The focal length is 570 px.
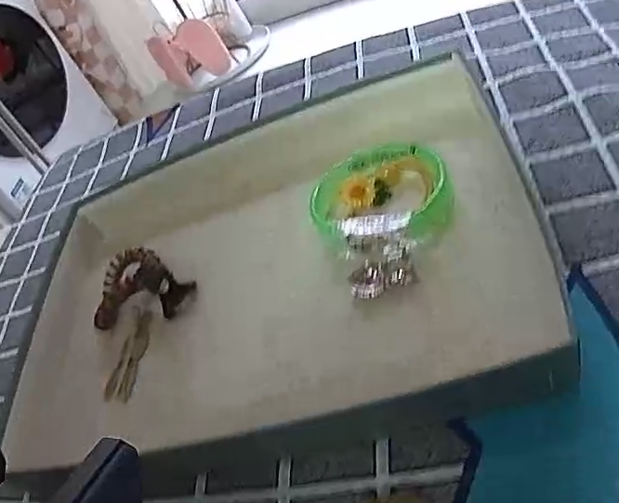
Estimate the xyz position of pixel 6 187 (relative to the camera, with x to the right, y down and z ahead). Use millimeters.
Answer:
(-874, -190, 1469)

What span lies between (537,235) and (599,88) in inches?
5.45

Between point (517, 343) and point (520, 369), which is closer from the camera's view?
point (520, 369)

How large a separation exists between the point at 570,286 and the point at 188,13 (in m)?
1.929

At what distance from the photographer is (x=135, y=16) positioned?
5.996ft

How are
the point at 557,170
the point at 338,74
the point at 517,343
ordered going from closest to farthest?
the point at 517,343
the point at 557,170
the point at 338,74

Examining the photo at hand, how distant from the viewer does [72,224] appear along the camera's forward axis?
39.2 centimetres

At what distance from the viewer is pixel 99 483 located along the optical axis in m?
0.088

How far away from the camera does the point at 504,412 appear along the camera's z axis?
201mm

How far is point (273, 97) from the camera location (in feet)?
1.439

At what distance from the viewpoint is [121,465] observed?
0.095m

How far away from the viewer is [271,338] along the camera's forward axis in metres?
0.273

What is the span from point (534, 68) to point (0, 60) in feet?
5.404

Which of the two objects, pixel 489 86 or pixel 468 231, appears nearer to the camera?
pixel 468 231

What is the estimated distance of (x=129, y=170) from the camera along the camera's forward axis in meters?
0.473

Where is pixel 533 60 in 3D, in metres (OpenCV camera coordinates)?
(0.142, -0.126, 0.336)

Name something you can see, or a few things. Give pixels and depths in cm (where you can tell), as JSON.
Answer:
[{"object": "pale hair clip", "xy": [126, 358], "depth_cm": 30.6}, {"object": "cream tray", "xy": [302, 408]}, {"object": "brown bead bracelet", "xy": [121, 280]}, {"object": "green bangle", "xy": [383, 202]}, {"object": "silver trinket", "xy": [383, 280], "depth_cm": 26.3}]

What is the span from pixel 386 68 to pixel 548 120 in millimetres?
141
